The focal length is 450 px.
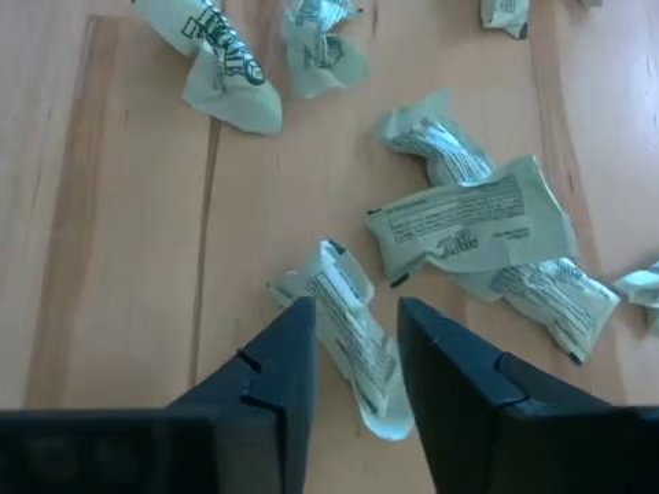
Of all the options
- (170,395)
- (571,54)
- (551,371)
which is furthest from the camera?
(571,54)

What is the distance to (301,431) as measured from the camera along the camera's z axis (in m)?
0.077

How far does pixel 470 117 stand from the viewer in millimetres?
163

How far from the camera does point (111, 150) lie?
139 mm

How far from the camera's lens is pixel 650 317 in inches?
6.12

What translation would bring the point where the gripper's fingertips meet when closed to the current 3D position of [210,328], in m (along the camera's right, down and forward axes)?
(-0.044, 0.006, 0.023)

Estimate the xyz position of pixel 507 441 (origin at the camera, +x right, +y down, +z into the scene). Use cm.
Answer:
(2.4, 2.6, 6.0)

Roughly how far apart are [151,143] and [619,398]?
0.175 metres

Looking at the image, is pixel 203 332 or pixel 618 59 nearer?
pixel 203 332

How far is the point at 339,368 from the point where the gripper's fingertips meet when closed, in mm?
32

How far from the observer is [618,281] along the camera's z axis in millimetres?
154

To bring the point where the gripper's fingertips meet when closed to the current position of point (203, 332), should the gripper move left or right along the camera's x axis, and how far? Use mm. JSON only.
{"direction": "left", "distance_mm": 46}

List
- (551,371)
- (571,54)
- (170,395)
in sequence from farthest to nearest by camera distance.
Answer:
(571,54) > (551,371) > (170,395)

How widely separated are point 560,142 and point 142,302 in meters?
0.157

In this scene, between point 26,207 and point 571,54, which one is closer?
point 26,207

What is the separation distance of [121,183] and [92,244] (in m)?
0.021

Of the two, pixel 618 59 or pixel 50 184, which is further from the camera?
pixel 618 59

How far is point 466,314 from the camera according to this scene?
0.483 ft

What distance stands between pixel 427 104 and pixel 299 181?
0.170 ft

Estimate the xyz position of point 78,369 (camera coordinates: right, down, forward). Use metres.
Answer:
(-0.071, 0.035, 0.124)

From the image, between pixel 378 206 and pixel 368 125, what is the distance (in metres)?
0.029

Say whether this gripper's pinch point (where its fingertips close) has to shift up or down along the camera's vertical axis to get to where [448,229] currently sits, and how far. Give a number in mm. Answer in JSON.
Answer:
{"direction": "up", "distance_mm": 23}

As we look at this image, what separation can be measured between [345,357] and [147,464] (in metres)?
0.099

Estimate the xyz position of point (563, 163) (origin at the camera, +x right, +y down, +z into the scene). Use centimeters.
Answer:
(8.7, -3.1, 16.6)

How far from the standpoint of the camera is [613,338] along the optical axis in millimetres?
154

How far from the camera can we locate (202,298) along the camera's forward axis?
134mm

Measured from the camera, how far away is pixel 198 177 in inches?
5.58
